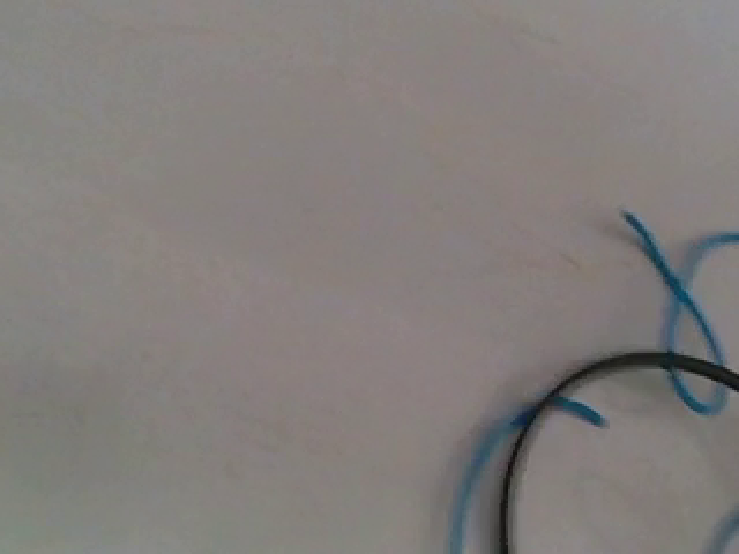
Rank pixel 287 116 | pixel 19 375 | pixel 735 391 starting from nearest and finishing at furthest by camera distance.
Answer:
pixel 19 375 → pixel 287 116 → pixel 735 391

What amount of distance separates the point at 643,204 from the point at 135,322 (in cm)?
10.9

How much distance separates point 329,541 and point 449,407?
0.110 feet

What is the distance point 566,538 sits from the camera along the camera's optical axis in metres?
0.18

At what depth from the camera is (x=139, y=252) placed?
155 mm

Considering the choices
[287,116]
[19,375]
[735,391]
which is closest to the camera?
[19,375]

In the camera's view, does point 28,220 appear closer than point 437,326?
Yes

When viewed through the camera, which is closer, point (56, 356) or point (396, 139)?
point (56, 356)

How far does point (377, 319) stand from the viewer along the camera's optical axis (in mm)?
169

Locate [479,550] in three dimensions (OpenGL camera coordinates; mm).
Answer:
(21, -52, -169)

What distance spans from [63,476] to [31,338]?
2.3 cm

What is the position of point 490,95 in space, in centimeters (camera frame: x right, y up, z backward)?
(2.4, 3.6, -18.5)

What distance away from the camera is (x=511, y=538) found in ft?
0.56

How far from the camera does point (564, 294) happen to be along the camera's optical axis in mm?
184

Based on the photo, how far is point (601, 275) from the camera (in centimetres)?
18.8

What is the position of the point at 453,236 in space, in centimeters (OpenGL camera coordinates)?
(1.6, 0.8, -17.7)

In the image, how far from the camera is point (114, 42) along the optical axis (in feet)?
0.52

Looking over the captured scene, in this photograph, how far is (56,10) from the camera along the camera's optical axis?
0.16 meters

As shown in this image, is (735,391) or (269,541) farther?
(735,391)

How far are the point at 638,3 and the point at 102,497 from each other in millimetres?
151

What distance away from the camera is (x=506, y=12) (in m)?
0.19

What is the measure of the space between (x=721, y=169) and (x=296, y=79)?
99 millimetres
